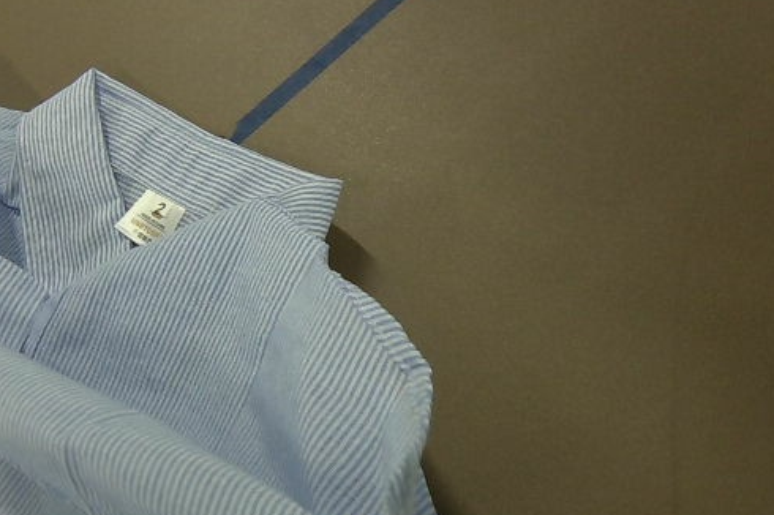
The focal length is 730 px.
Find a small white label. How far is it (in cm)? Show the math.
Location: (150, 220)
Edge pixels: (132, 241), (169, 199)
Apparent size = sqrt((169 - 132)**2 + (241 - 199)**2) = 56 px
True size ~ 2.5 cm
Depth = focal length * true size / apparent size = 730 * 2.5 / 56 = 32.6 cm
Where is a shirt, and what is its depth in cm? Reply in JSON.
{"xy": [125, 465], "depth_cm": 22.1}
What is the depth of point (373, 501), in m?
0.216
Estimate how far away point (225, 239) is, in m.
0.277
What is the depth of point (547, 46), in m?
0.307
